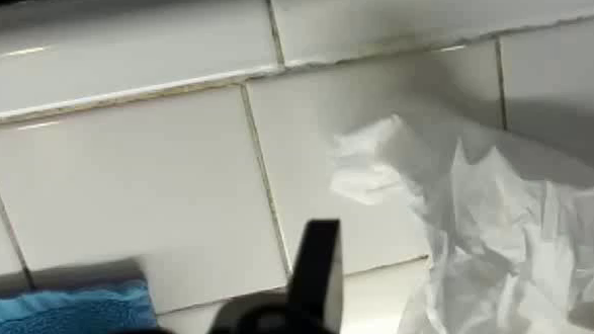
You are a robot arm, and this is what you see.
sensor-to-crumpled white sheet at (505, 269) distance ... 33.8 cm.
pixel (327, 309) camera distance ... 12.8 cm.
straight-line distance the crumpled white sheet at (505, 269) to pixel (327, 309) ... 23.0 cm.
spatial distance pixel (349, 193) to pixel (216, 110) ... 6.8 cm.
